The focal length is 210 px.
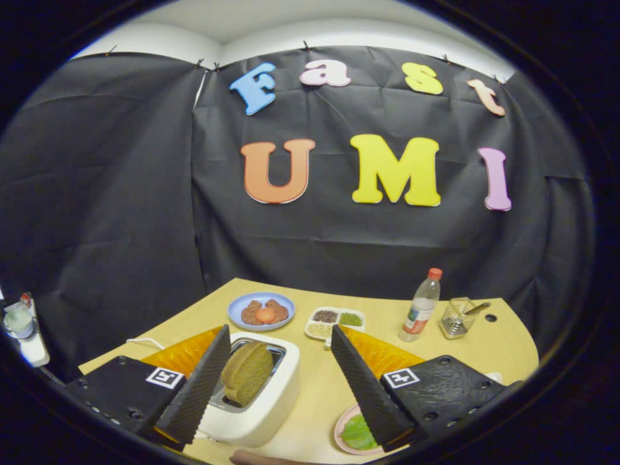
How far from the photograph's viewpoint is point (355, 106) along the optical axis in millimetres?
722

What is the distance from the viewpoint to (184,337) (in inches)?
15.79

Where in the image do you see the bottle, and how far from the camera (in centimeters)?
[420, 309], 41.9 centimeters

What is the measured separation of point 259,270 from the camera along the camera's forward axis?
2.916ft

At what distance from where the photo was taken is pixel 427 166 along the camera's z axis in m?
0.70

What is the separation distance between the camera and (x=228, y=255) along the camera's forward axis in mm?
915

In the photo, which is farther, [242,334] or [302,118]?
[302,118]

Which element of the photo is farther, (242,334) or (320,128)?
(320,128)

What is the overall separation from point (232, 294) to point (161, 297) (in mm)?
394

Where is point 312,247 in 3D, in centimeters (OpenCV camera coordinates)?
(1.0, 6.7, 84.4)

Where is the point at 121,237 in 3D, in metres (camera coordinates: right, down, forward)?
(-0.723, 0.020, 0.556)

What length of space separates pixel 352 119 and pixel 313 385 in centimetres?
100.5

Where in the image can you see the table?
[451, 349]

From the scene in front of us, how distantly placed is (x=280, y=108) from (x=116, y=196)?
32.79 inches

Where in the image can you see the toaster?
(256,401)

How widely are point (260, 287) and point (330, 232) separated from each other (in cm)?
37.2

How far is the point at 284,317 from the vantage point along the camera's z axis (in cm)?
54.2

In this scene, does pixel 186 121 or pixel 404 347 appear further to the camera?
pixel 186 121

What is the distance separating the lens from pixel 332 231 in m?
0.82

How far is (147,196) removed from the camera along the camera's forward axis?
654 mm
